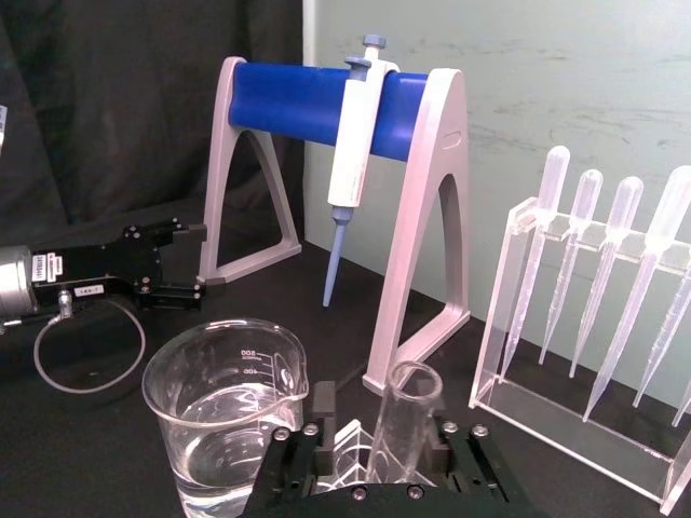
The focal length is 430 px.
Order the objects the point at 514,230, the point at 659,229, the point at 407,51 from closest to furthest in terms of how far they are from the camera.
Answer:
the point at 659,229, the point at 514,230, the point at 407,51

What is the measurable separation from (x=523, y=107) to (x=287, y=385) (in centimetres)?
59.8

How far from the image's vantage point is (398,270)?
0.36 meters

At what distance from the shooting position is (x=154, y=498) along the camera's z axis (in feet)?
1.01

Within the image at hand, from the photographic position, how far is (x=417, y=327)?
506 mm

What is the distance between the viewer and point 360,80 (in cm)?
33.6

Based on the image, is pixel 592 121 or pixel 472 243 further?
pixel 472 243

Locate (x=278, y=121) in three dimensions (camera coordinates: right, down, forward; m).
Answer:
(-0.070, -0.145, 0.445)

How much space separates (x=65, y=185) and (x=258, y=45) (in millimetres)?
437

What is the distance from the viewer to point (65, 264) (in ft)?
1.16

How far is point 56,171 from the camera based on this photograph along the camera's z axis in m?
0.69

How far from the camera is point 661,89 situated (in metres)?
0.55

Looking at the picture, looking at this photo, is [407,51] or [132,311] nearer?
[132,311]

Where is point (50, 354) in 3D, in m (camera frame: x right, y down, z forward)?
(-0.304, 0.098, 0.435)

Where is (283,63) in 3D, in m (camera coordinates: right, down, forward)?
(-0.127, -0.409, 0.878)

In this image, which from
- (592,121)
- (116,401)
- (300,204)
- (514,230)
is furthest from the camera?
(300,204)

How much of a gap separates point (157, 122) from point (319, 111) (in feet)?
1.60

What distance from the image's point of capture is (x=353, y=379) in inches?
17.01

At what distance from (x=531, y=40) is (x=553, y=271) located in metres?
0.37

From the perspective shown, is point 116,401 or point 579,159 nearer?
point 116,401

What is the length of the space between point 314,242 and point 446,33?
1.962 feet

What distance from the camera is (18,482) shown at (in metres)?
0.32

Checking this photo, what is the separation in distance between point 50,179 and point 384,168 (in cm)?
61.0
